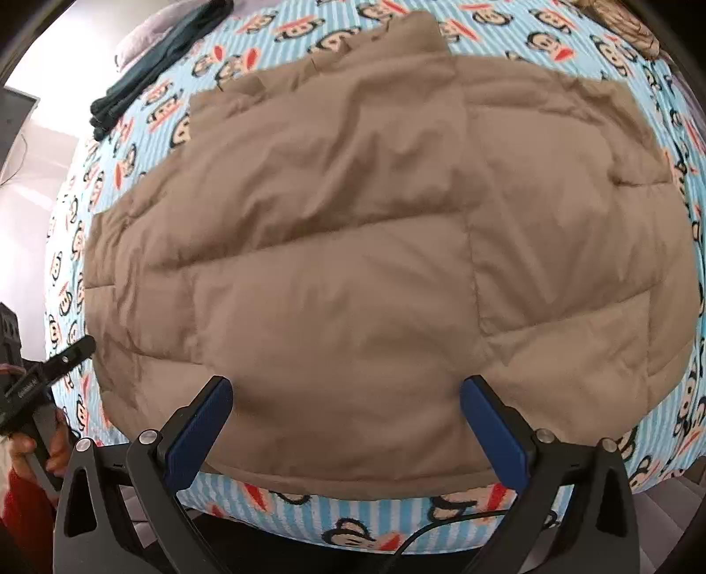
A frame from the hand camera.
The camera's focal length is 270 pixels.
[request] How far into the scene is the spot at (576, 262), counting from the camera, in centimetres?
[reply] 9.1 centimetres
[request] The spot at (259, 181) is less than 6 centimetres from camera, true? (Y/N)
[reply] N
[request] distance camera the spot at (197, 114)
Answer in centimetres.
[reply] 18.5 centimetres
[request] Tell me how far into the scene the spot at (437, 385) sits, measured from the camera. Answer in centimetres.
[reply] 10.8 centimetres
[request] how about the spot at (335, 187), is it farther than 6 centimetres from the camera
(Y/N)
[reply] Y
